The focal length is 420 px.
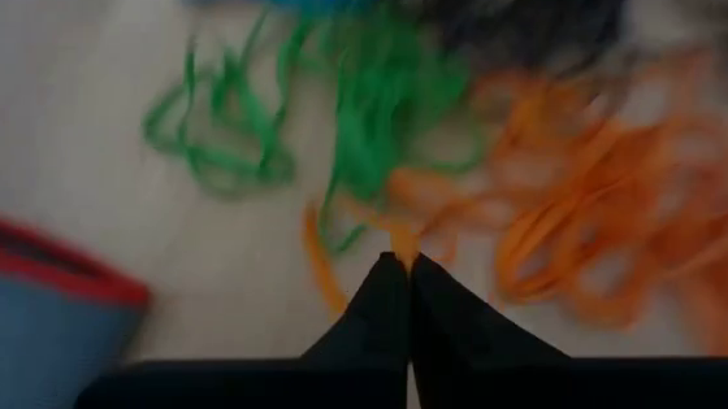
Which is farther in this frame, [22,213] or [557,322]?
[22,213]

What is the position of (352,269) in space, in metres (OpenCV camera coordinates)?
(-0.004, 0.024, 0.155)

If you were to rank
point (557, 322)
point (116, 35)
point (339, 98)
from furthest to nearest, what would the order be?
1. point (116, 35)
2. point (339, 98)
3. point (557, 322)

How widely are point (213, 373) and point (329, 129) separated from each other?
0.476 ft

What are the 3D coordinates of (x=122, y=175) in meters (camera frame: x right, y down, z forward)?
(-0.099, -0.012, 0.174)

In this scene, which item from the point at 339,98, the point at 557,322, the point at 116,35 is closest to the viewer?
the point at 557,322

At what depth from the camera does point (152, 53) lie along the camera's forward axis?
7.57 inches

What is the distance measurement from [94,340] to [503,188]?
5.97 inches

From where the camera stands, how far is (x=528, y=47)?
172 millimetres

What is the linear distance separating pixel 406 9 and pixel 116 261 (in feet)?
0.517

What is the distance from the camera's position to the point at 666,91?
16.5cm

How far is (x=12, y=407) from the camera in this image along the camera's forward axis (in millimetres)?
133

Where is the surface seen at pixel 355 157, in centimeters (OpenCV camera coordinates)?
(-0.3, -1.7, 15.1)

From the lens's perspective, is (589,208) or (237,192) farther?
(237,192)

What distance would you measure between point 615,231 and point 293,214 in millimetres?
117

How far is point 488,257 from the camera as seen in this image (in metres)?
0.150

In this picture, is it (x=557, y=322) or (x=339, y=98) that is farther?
(x=339, y=98)

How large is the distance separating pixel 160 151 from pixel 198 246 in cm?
4.6

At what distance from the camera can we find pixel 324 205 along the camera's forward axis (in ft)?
0.531

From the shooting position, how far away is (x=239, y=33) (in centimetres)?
19.2

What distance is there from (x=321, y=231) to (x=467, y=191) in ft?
0.187

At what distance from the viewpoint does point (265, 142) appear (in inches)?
6.54

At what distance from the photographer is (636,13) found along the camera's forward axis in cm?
17.8
